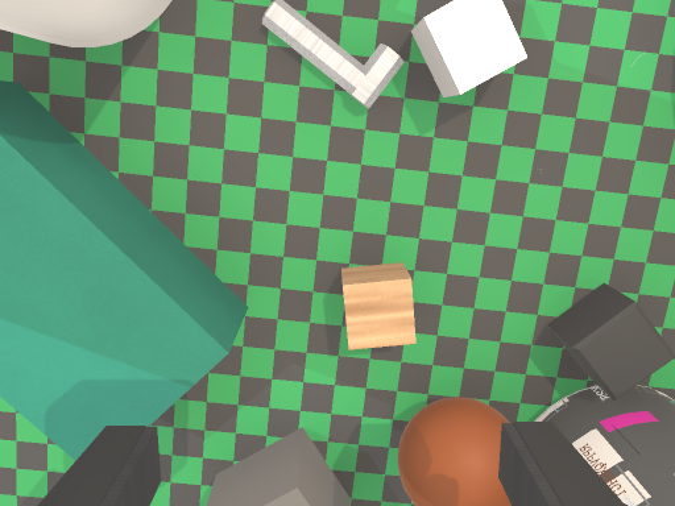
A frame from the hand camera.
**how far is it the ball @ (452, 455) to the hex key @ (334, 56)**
The straight-line distance between the ball @ (452, 455) and the hex key @ (334, 56) is 130 mm.

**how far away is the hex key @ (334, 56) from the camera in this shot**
Relative to the camera, the hex key @ (334, 56) sits at a depth of 185 mm.

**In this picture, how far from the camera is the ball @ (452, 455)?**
The camera sees the ball @ (452, 455) at a depth of 184 mm.

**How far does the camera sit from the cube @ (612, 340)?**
The range from the camera to the cube @ (612, 340) is 190 mm.

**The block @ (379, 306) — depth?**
Along the camera's viewing axis, the block @ (379, 306) is 189 mm out.

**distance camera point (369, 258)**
Point (369, 258) sits 209 mm from the camera.

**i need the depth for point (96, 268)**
Point (96, 268) is at a depth of 164 mm.

